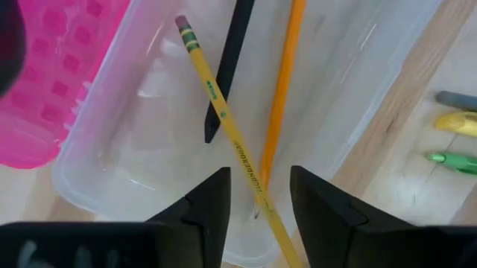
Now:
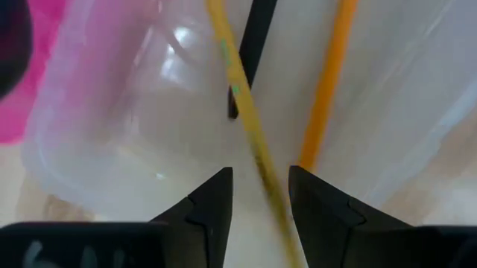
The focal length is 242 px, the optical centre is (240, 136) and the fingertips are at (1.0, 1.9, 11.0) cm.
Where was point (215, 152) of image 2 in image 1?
[193, 168]
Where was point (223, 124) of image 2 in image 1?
[199, 146]
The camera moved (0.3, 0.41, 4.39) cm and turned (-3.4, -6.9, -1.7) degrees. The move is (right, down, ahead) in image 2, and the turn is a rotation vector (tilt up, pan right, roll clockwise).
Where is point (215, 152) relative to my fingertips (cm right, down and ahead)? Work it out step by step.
Match in image 1: (193, 168)
Lens distortion: small
With the camera's turn undone = (193, 168) rotated by (3.4, 6.9, 1.7) degrees = (222, 152)
Shift in x = 222 - 215 = 7 px, too small to triangulate
Estimated depth ≈ 12.1 cm
Right of the camera = (x - centre x) · depth / focal length = (215 - 240) · 12.1 / 242 = -1.2 cm
Down from the camera = (y - centre y) · depth / focal length = (152 - 136) · 12.1 / 242 = 0.8 cm
Offset = (right, down, depth) - fingertips = (-1.2, 0.8, 12.1) - (1.0, 1.9, 11.0) = (-2.2, -1.1, 1.1) cm
Between the fingers? maybe
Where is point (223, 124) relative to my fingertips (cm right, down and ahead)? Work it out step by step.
Match in image 1: (199, 146)
Lens distortion: small
With the camera's turn undone = (199, 146) rotated by (3.4, 6.9, 1.7) degrees = (228, 131)
Shift in y = 131 - 124 = 7 px, too small to triangulate
Estimated depth ≈ 11.6 cm
Right of the camera = (x - centre x) · depth / focal length = (223 - 240) · 11.6 / 242 = -0.8 cm
Down from the camera = (y - centre y) · depth / focal length = (124 - 136) · 11.6 / 242 = -0.6 cm
Offset = (right, down, depth) - fingertips = (-0.8, -0.6, 11.6) - (1.0, 1.9, 11.0) = (-1.8, -2.5, 0.6) cm
Between the fingers? no
